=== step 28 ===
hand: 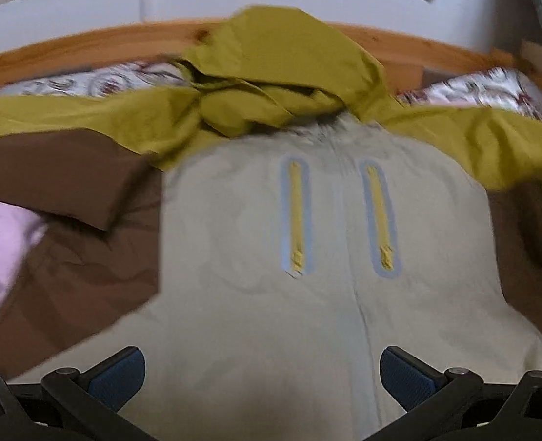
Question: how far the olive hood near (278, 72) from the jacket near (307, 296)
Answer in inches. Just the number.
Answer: 12.2

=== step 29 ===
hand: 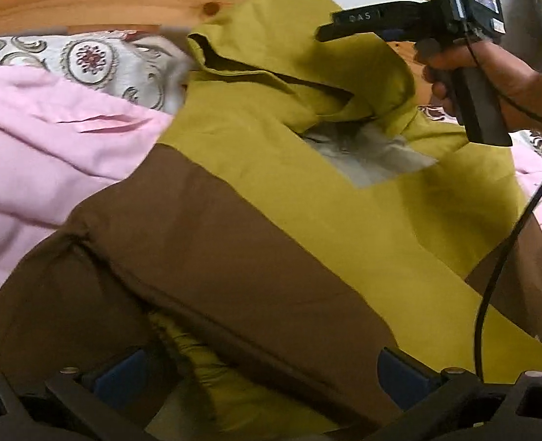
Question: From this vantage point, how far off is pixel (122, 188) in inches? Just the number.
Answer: 9.0

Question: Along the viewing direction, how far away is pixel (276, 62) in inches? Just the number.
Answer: 14.1

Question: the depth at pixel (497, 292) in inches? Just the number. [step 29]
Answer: 11.9

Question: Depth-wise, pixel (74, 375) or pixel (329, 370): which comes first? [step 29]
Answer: pixel (74, 375)

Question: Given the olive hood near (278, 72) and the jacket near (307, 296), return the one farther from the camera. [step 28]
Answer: olive hood

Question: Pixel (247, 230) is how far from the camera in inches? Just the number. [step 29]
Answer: 10.0

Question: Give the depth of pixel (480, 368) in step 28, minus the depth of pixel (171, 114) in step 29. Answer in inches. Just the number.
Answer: -5.5

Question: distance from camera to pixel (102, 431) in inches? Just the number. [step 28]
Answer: 2.4

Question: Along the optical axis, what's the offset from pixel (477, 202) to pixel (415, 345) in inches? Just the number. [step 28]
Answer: -5.3

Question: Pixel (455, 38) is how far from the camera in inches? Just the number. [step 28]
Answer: 25.3

